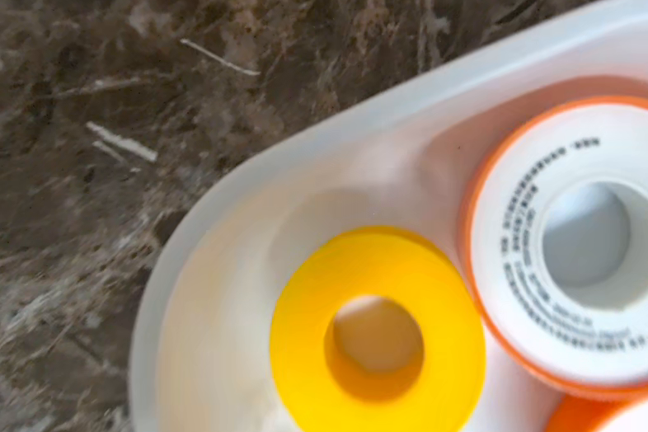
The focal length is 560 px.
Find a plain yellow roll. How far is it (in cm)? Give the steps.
Location: (382, 420)
Opposite edges: (280, 397), (472, 301)
Size in the image = √((472 − 280)² + (397 − 301)²) = 215 px
Real size ≈ 5.8 cm
Depth = focal length × real size / size in the image = 560 × 5.8 / 215 = 15.1 cm
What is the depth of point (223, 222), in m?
0.117
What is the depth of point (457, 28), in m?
0.173
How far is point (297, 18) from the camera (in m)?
0.178
